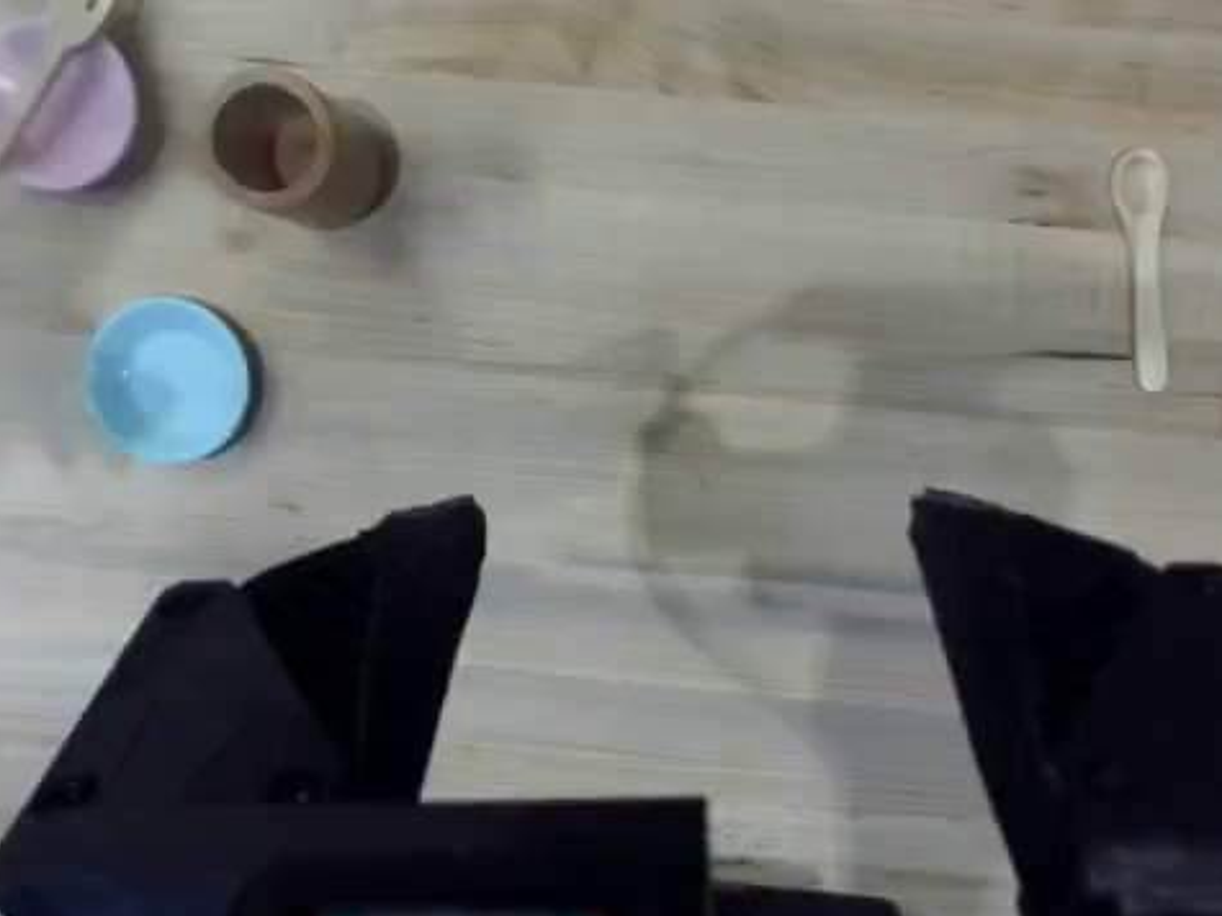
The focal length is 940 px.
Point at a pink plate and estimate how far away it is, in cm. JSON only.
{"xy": [81, 129], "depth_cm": 43.9}
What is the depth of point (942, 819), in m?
0.467
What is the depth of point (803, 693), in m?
0.462
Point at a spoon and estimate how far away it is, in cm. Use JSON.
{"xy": [1138, 181], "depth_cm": 43.6}
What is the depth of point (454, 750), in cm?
46.8
